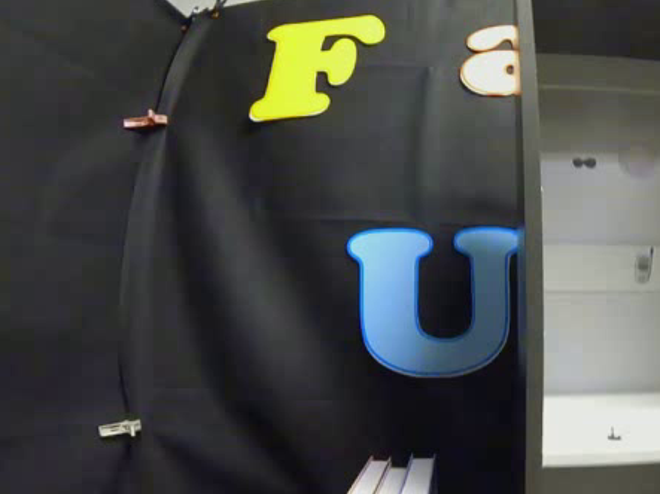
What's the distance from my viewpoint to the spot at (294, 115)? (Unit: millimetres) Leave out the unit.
995
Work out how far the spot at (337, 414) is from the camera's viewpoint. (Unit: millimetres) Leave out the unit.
853
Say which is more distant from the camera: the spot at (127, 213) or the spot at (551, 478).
spot at (127, 213)
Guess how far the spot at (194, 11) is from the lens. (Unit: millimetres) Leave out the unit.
1149
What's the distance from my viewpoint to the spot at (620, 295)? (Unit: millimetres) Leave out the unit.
574
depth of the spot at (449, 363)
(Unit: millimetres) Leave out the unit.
802
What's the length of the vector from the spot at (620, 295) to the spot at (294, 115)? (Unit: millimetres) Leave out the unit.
757
